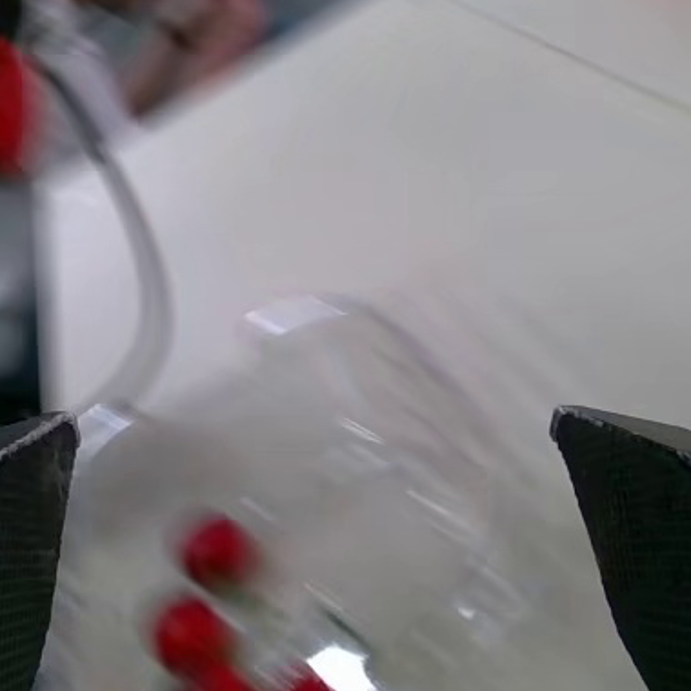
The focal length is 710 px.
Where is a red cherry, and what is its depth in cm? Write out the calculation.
Pixel: (191, 637)
Opposite edges: (156, 649), (223, 621)
Apparent size = √((223 − 156)² + (649 − 621)²) = 73 px
Actual size ≈ 2.7 cm
Depth = focal length × actual size ÷ apparent size = 710 × 2.7 ÷ 73 = 26.3 cm
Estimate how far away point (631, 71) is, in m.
0.399
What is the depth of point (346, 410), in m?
0.325
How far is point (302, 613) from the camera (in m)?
0.271
